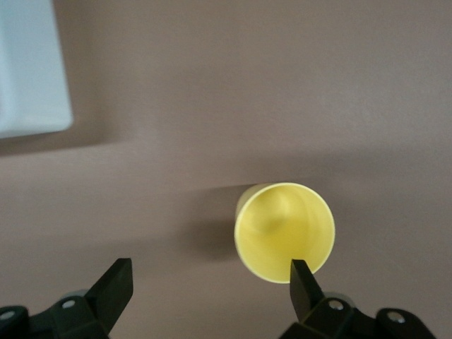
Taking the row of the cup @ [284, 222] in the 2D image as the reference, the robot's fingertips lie below it.
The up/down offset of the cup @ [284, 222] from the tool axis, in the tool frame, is 2 millimetres up.
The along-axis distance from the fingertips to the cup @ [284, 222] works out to 115 millimetres.
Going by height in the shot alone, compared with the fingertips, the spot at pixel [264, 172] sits higher.
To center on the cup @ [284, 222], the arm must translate right.
